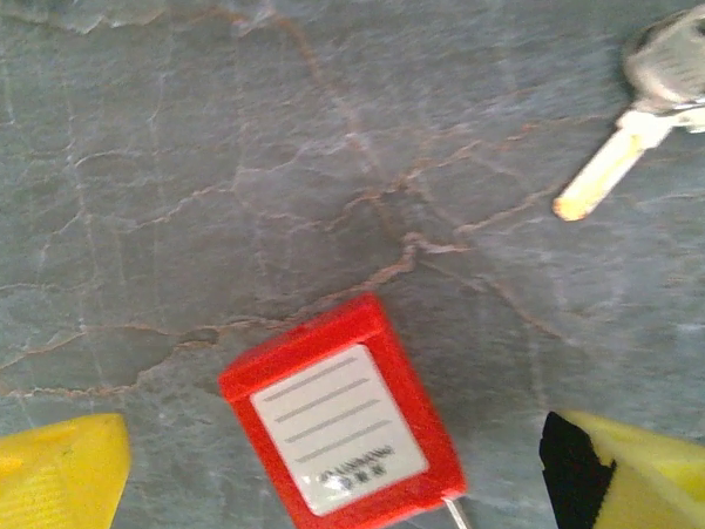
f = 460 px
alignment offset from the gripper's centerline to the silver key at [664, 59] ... Right: 7.3 centimetres / up: 6.9 centimetres.
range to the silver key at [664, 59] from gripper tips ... 10.9 centimetres.
